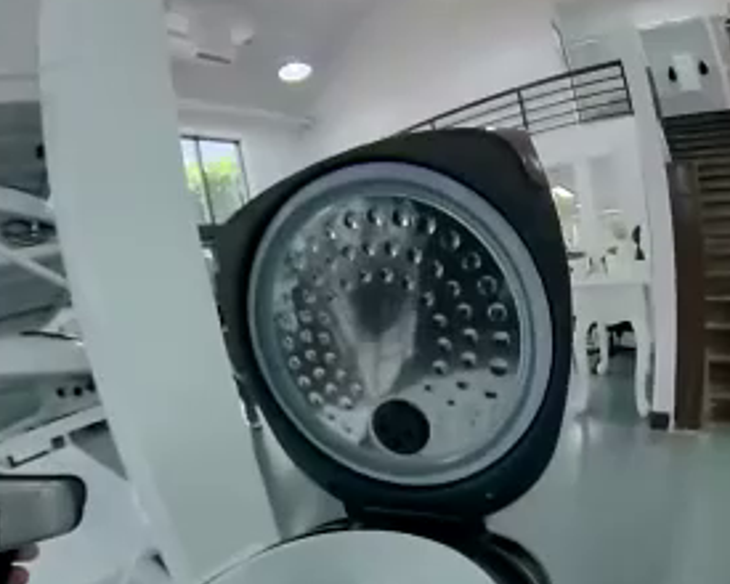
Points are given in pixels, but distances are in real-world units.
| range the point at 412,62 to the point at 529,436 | 6.675 metres. |
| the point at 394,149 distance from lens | 0.239 metres. |
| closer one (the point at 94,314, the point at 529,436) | The point at 529,436. |
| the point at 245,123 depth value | 6.725 metres. |
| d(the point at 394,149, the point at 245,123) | 7.321 metres. |
